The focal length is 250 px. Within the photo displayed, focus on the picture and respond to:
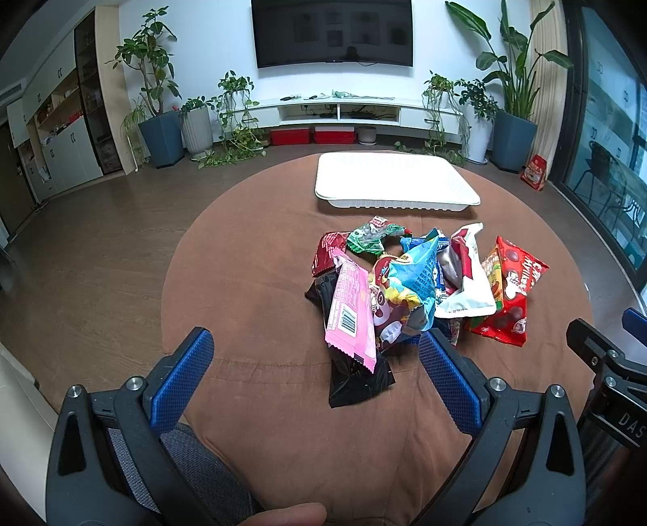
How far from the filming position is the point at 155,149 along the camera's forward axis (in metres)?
1.741

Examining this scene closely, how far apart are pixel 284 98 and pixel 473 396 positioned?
2176 mm

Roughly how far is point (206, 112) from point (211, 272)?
1972 mm

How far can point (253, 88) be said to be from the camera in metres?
1.661

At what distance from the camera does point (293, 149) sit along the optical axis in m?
1.852

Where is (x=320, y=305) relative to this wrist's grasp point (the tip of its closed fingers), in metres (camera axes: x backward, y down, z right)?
(-0.131, 0.013, 0.006)

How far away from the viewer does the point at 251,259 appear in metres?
0.315

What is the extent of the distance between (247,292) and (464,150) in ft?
7.155

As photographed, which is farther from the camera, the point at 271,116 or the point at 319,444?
the point at 271,116

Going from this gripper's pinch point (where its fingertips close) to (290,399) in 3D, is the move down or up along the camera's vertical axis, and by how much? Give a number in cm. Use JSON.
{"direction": "down", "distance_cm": 8.6}

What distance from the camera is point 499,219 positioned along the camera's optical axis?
0.344m

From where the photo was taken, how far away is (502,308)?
0.202 m

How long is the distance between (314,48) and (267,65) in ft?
1.331

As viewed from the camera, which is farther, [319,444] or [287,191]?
[287,191]

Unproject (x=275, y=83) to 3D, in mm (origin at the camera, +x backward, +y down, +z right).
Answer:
(-1699, -1487, -327)

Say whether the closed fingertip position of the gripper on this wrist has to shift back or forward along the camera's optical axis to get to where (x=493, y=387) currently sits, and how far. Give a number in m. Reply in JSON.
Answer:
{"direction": "back", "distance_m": 0.073}

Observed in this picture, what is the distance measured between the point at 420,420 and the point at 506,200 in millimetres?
464

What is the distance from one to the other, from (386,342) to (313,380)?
72mm

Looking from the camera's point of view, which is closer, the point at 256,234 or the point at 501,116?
the point at 256,234

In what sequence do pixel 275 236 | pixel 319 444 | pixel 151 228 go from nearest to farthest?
pixel 319 444, pixel 275 236, pixel 151 228

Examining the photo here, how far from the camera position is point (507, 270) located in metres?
0.212

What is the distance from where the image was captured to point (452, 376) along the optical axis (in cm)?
7.1

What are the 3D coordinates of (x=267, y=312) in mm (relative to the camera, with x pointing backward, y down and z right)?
(-258, 56, -51)

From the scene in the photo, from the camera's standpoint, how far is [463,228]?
0.940ft

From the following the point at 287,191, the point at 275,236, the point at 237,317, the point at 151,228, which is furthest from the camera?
the point at 151,228

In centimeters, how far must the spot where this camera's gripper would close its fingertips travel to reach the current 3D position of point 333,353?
9.5

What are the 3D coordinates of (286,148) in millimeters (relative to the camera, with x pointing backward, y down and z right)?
(-1892, -910, -229)
